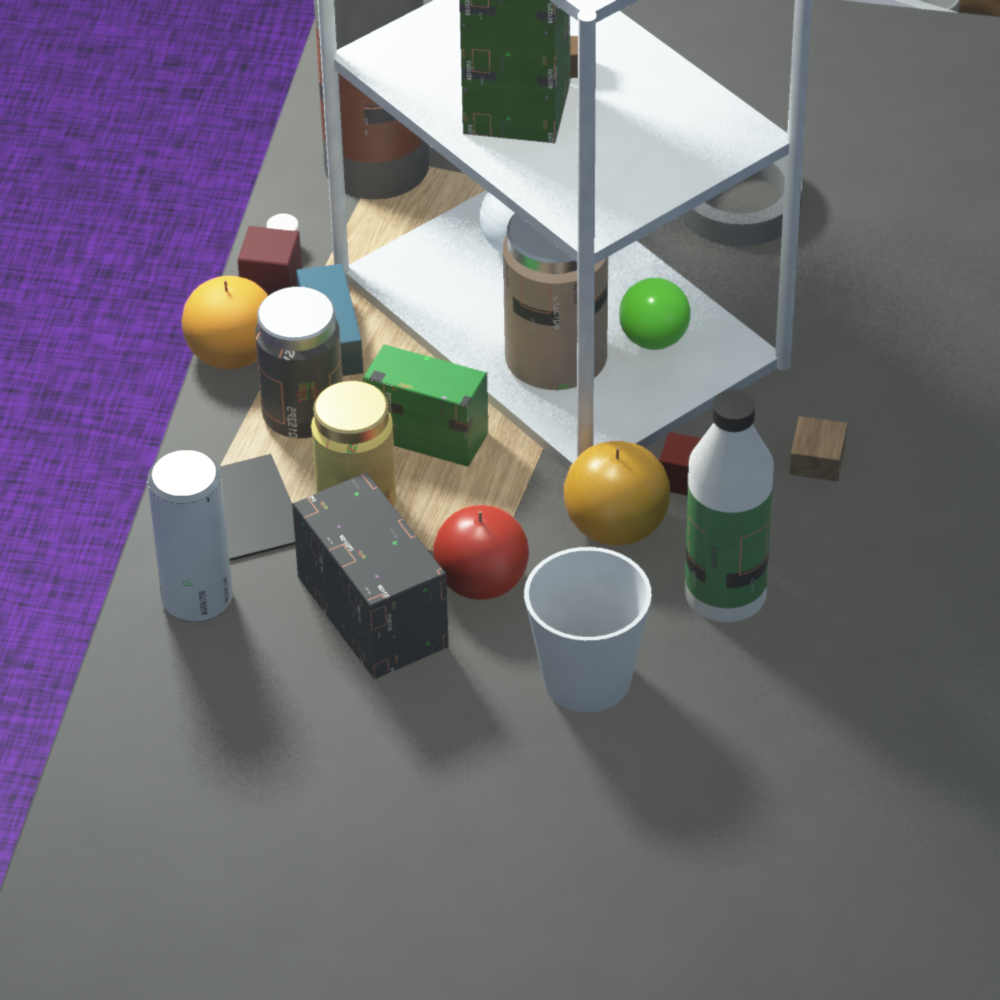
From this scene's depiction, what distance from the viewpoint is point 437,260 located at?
9.780 feet

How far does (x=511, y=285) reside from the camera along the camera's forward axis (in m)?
2.811

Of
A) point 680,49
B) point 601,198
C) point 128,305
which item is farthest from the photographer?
point 128,305

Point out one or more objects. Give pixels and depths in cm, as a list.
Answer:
- box [371, 575]: 264.3 cm
- can [190, 535]: 265.2 cm

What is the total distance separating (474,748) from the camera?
2634mm

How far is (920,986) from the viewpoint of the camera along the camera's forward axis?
2.482 meters

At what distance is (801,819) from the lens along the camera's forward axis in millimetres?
2584

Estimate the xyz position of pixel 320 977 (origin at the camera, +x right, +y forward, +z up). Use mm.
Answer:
(-122, 2494, -324)

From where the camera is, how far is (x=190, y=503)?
2.628 metres

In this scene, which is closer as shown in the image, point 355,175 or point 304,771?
point 304,771

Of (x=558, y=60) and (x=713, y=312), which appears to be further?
(x=713, y=312)

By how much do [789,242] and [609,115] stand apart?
0.564 feet

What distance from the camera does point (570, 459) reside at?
9.252ft

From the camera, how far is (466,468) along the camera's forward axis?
283.0 centimetres

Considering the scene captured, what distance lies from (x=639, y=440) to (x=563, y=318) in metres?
0.112

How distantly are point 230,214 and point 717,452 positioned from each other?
1.641 metres

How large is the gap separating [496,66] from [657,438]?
0.334 m

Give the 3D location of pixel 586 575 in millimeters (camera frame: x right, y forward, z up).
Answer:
(62, 2655, -54)
